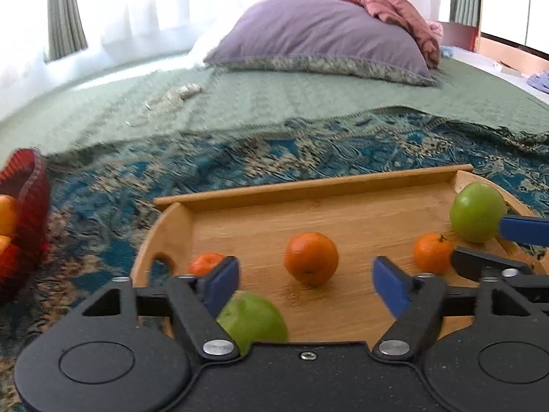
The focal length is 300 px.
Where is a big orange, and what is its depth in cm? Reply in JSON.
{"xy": [310, 260], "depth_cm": 20.4}
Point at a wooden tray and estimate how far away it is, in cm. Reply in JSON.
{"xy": [373, 215], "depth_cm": 28.8}
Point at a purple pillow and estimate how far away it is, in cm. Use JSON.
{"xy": [288, 32], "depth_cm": 76.4}
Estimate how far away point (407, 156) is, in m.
0.386
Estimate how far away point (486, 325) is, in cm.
6.1
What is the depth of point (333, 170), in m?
0.362
